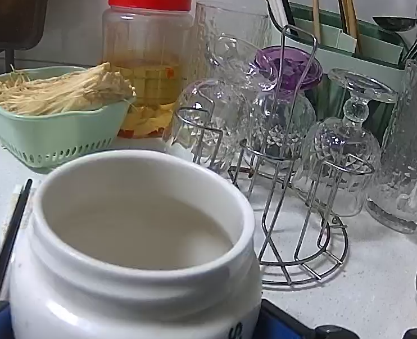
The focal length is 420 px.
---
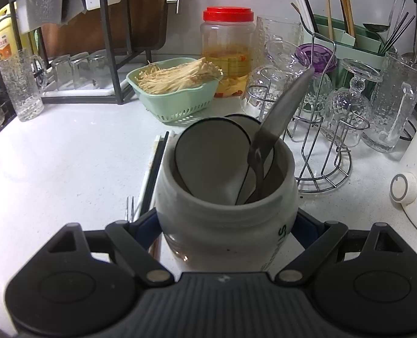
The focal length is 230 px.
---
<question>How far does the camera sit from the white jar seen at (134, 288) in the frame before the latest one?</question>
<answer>~8.1 cm</answer>
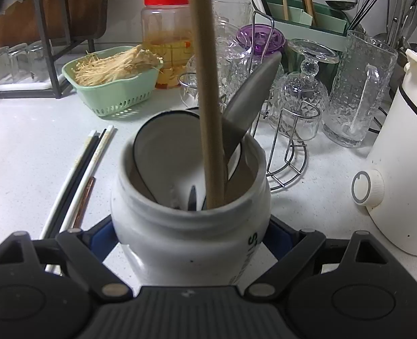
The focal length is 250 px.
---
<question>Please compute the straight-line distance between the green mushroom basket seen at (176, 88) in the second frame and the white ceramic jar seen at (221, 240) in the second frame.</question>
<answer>~28.1 cm</answer>
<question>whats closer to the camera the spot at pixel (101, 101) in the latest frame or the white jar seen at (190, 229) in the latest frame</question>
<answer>The white jar seen at (190, 229) in the latest frame</answer>
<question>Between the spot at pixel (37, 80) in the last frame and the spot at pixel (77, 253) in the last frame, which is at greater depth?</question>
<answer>The spot at pixel (37, 80) in the last frame</answer>
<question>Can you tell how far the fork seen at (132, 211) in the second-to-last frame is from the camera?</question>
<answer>~23.5 cm</answer>
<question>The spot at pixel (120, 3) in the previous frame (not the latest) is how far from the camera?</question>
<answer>~32.1 cm</answer>
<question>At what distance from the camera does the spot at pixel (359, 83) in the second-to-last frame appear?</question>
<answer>~21.9 cm</answer>
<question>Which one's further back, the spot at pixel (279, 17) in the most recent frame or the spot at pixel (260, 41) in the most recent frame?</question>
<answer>The spot at pixel (279, 17) in the most recent frame</answer>
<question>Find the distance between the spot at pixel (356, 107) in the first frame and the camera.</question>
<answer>~31.4 cm</answer>
